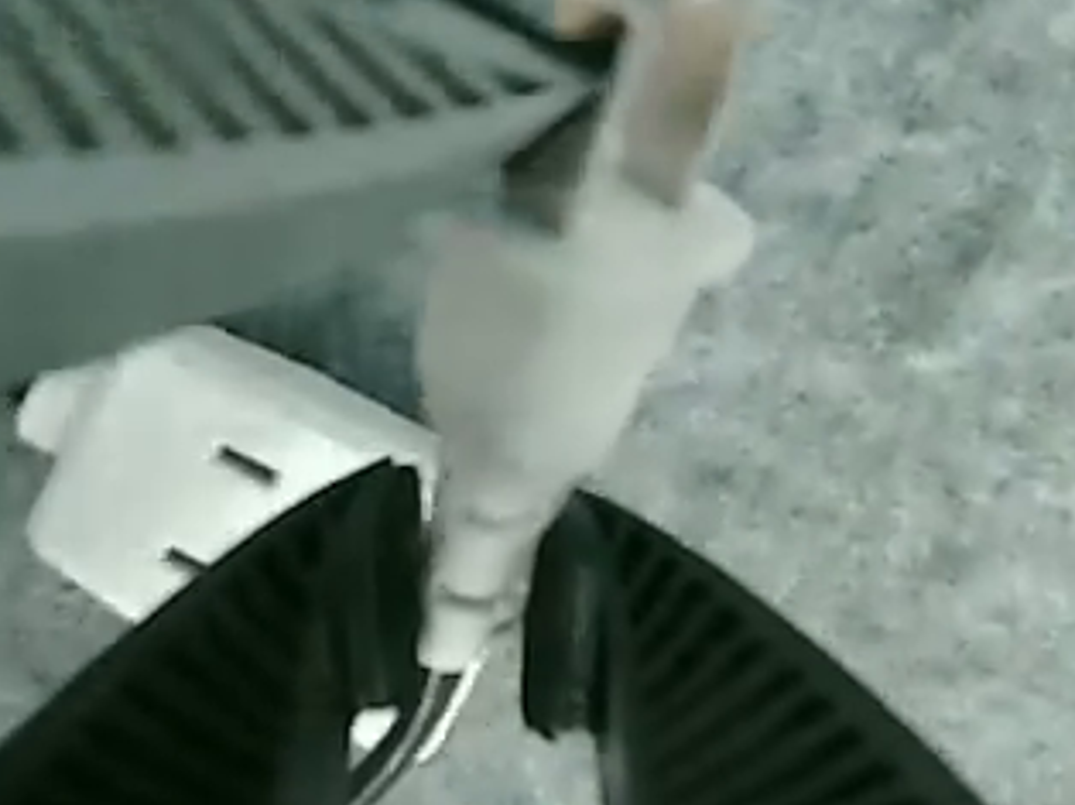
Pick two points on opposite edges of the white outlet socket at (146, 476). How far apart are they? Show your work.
Physical size ≈ 3.6 cm
Endpoints: (28, 520), (362, 397)
Size in the image = √((362 − 28)² + (520 − 397)²) = 356 px
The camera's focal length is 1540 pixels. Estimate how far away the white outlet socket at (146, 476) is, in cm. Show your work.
Distance = focal length × physical size / size in the image = 1540 × 3.6 / 356 = 15.6 cm
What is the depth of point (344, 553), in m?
0.11
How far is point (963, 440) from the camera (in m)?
0.18
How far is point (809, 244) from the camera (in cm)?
17.6
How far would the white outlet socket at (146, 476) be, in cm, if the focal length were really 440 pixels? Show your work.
Distance = focal length × physical size / size in the image = 440 × 3.6 / 356 = 4.4 cm
